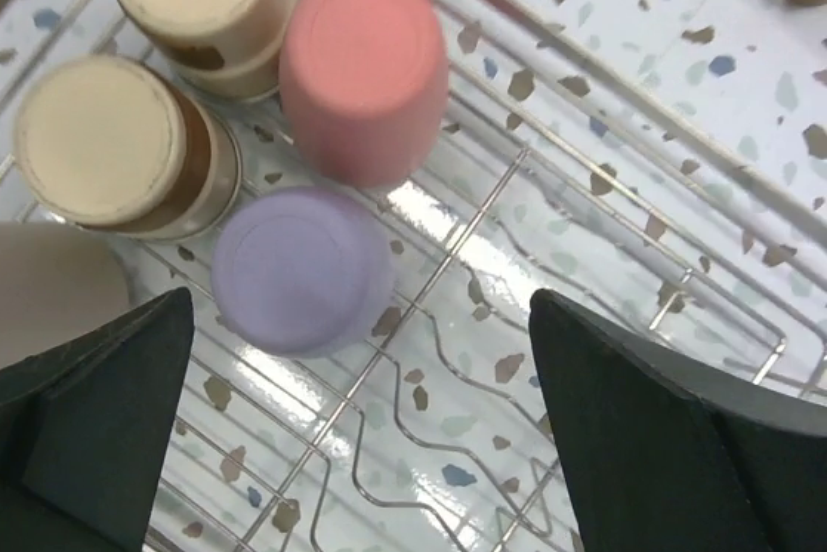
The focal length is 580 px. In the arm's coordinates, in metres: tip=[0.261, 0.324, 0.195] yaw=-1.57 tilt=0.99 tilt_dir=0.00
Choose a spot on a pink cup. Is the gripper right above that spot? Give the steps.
Pink cup: at (364, 62)
Spot straight below the gripper: (359, 302)
Error right in the picture ≈ 0.001 m
Error up in the picture ≈ 0.079 m
Picture right, in the arm's axes = (cos(yaw), sin(yaw)) = (cos(-1.57), sin(-1.57)) = (0.001, -1.000)
Picture up, in the arm's axes = (-sin(yaw), cos(yaw)) = (1.000, 0.001)
Move = error right * picture right + error up * picture up = 0.001 * (0.001, -1.000) + 0.079 * (1.000, 0.001) = (0.079, -0.001) m
Target = tip + move = (0.261, 0.324) + (0.079, -0.001) = (0.340, 0.323) m
Distance to move = sqrt(0.079^2 + (-0.001)^2) = 0.079 m
Lined up (within 0.02 m)? 0.079 >= 0.02, so no
